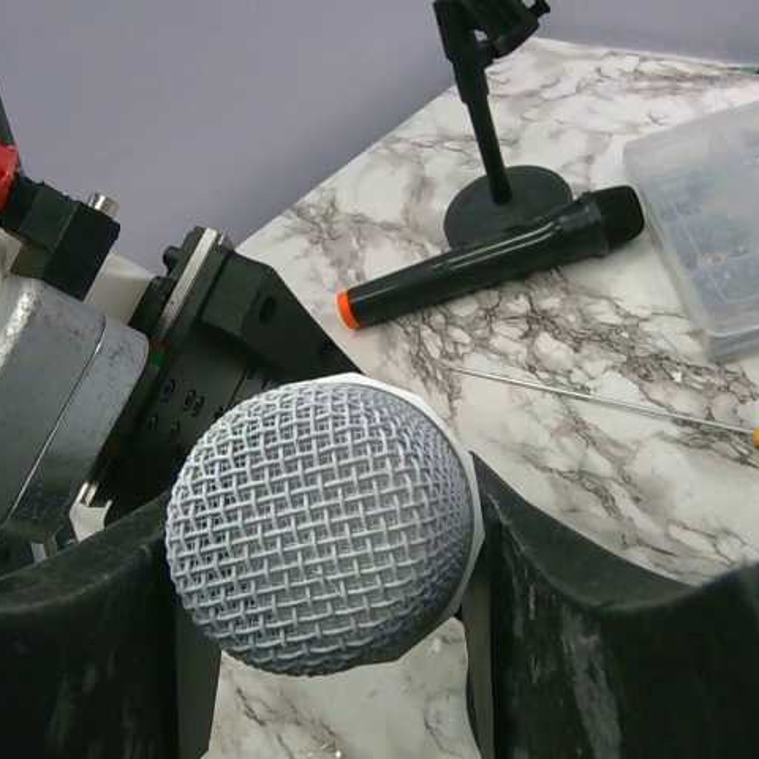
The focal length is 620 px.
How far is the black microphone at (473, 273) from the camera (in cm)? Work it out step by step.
True size ≈ 24.0 cm
Edges: (346, 325), (639, 206)
Apparent size = sqrt((639 - 346)^2 + (325 - 206)^2) = 316 px
Depth = focal length * true size / apparent size = 620 * 24.0 / 316 = 47.1 cm
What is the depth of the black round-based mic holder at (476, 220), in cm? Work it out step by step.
True size ≈ 10.5 cm
Edges: (444, 227), (557, 175)
Apparent size = sqrt((557 - 444)^2 + (227 - 175)^2) = 124 px
Depth = focal length * true size / apparent size = 620 * 10.5 / 124 = 52.5 cm
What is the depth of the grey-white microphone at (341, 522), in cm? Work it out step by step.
True size ≈ 5.1 cm
Edges: (167, 557), (477, 495)
Apparent size = sqrt((477 - 167)^2 + (557 - 495)^2) = 316 px
Depth = focal length * true size / apparent size = 620 * 5.1 / 316 = 10.0 cm
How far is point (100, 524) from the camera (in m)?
0.501
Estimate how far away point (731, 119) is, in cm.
45.5
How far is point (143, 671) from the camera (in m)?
0.084
